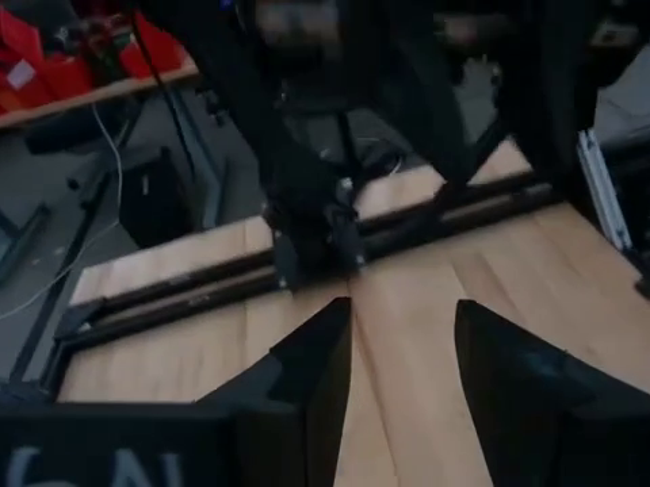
Operator: Tell me how far into the scene the spot at <373, 199> sits, measured from the camera.
Robot: approximately 713 millimeters
Operator: Which is farther away in this picture, the spot at <557, 406> or the spot at <306, 58>?
Robot: the spot at <306, 58>
Operator: Depth estimate for the spot at <96, 129>, please.
Robot: approximately 2706 millimeters
Operator: Give the 3D distance separating the spot at <373, 199> and the spot at <557, 406>.
Robot: approximately 663 millimeters
Operator: What distance separates the spot at <293, 223> from the camera?
Robot: approximately 567 millimeters
Operator: camera to the spot at <60, 361> distance pls
Robot: approximately 628 millimeters
Operator: Need depth of the spot at <624, 402> from the camera.
Robot: approximately 56 millimeters
